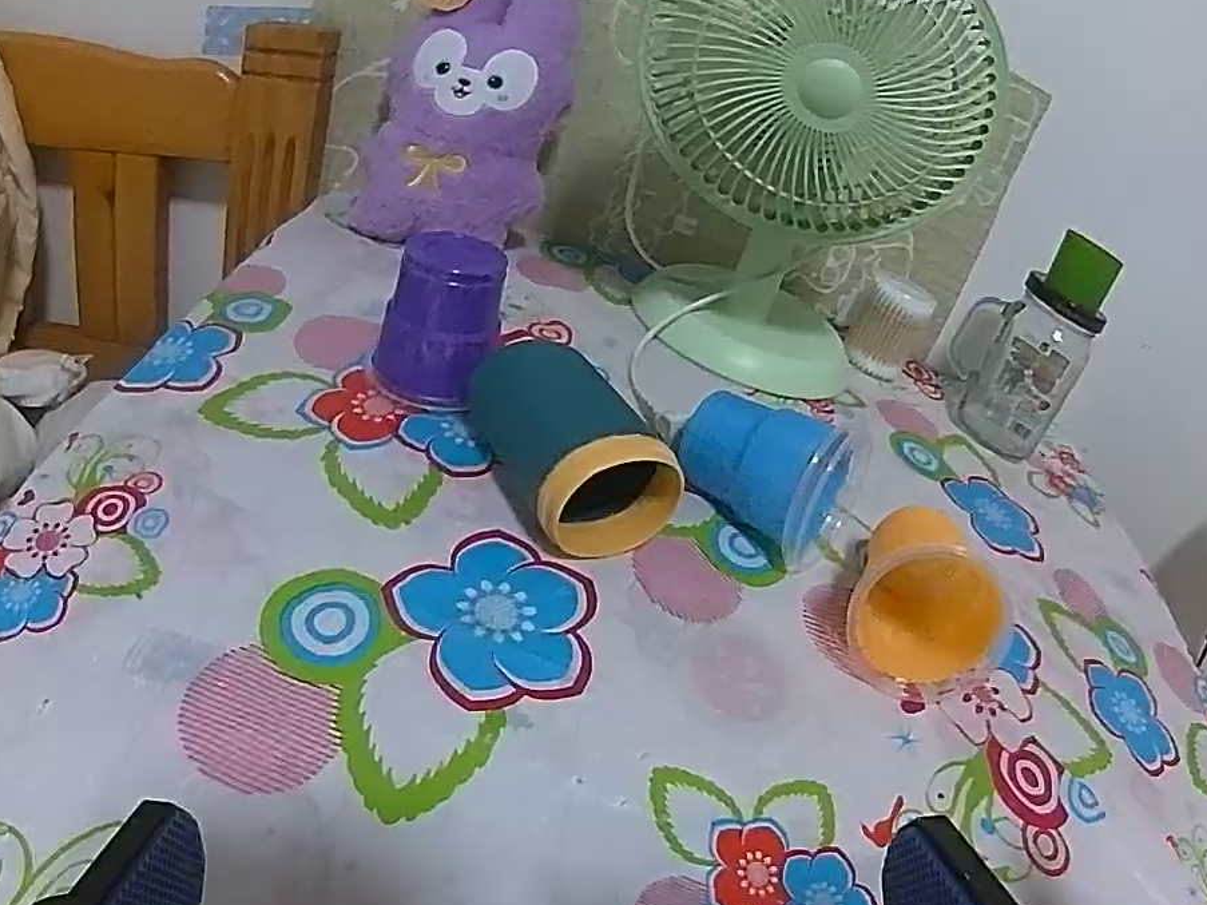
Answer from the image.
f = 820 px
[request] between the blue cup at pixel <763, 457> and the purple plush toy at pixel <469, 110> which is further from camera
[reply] The purple plush toy
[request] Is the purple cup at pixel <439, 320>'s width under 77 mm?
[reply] Yes
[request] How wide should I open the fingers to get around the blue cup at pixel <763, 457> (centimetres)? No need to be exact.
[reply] 6 cm
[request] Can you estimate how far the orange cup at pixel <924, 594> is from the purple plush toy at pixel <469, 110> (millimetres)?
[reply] 429 mm
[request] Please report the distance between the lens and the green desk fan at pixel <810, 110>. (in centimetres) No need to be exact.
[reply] 38 cm
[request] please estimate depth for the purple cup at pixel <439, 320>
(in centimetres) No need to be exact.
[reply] 39 cm
